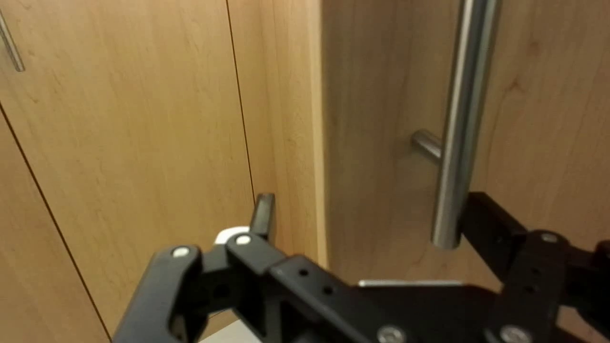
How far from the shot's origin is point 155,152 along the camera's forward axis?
28.82 inches

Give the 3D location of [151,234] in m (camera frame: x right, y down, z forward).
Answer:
(-0.351, 0.140, 0.791)

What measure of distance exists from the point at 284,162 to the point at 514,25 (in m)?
0.750

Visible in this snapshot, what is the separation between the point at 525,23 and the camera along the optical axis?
0.138 metres

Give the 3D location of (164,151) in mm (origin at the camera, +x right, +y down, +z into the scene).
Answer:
(-303, -45, 742)

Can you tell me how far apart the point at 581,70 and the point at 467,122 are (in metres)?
0.082

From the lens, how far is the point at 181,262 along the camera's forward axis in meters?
0.101

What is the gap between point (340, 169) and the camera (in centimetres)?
15.0

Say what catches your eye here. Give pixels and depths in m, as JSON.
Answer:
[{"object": "door", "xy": [381, 200], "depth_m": 0.162}, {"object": "steel bar handle", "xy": [460, 133], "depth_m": 0.120}]

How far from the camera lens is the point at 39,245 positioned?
669 mm

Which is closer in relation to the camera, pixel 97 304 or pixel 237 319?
pixel 97 304

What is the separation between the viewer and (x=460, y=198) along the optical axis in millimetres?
131

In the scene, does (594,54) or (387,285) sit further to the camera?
(594,54)

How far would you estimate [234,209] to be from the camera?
2.946ft

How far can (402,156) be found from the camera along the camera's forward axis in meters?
0.154

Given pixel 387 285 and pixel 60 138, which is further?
pixel 60 138

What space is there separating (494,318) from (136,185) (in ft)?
2.526

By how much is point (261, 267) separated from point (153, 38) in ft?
2.241
